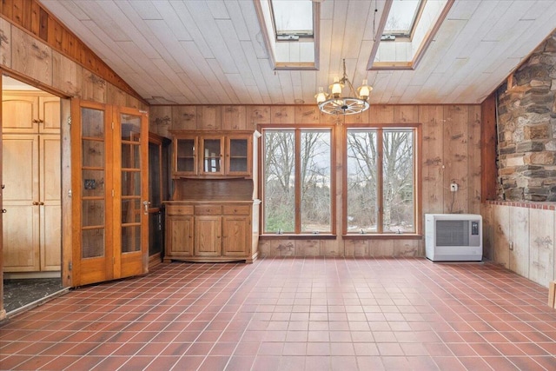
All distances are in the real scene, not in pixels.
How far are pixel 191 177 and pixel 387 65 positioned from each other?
11.0ft

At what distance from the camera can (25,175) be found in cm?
379

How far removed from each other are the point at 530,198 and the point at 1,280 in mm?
6061

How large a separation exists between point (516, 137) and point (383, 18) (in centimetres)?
283

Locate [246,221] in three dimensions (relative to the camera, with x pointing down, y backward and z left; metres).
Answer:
(0.55, -4.54, 0.49)

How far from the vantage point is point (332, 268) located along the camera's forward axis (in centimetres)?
423

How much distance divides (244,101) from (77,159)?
101 inches

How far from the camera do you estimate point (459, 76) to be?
420 centimetres

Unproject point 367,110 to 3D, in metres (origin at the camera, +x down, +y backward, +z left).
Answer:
(-1.25, -4.96, -1.51)

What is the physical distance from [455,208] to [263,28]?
410 cm

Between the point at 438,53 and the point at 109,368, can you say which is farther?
the point at 438,53

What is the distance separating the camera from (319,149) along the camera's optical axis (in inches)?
201

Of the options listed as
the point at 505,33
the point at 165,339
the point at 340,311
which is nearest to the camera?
the point at 165,339

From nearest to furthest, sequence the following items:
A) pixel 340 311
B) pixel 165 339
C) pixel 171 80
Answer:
pixel 165 339 < pixel 340 311 < pixel 171 80

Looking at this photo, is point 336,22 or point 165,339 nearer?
point 165,339

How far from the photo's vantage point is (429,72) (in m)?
4.10

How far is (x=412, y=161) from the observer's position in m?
5.05

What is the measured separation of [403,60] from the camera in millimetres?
4020

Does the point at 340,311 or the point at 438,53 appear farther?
the point at 438,53

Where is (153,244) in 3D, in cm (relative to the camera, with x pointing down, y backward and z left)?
(93, -466, 197)

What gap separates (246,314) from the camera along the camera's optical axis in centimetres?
272

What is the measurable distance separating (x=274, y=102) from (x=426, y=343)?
3.94 m

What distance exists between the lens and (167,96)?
4777 mm
